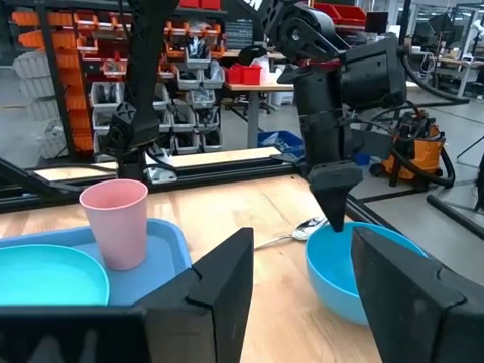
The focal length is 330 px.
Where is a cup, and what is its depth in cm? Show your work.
Pixel: (114, 198)
Opposite edges: (113, 180), (113, 269)
Span in pixels = 269 - 180 = 89 px
True span ≈ 12.2 cm
Depth = focal length * true span / span in pixels = 330 * 12.2 / 89 = 45.2 cm
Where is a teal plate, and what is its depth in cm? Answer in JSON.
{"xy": [33, 273], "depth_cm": 41.1}
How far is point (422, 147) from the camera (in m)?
2.553
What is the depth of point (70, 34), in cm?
206.1
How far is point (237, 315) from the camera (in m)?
0.079
